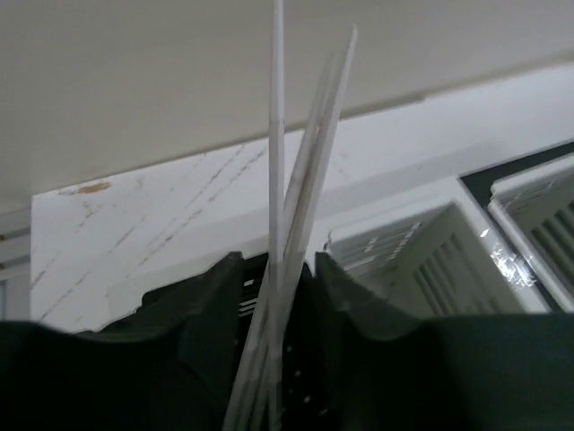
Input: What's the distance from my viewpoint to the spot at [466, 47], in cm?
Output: 35.4
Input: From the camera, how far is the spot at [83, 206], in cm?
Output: 32.4
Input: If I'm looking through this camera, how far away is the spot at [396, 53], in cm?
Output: 32.9
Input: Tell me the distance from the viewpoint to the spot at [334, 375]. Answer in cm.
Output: 8.6
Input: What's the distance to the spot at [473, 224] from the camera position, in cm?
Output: 17.6
